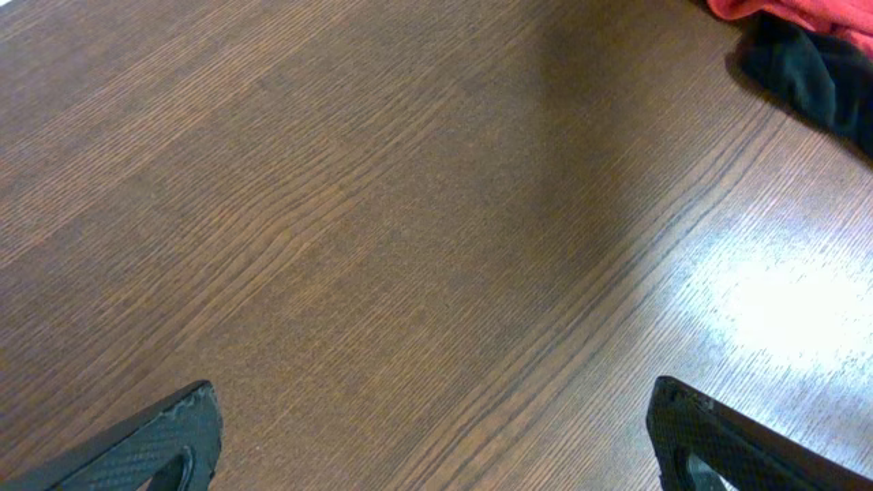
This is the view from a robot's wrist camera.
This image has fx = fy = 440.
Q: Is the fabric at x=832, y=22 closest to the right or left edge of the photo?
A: Right.
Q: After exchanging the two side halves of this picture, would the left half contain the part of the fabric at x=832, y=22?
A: Yes.
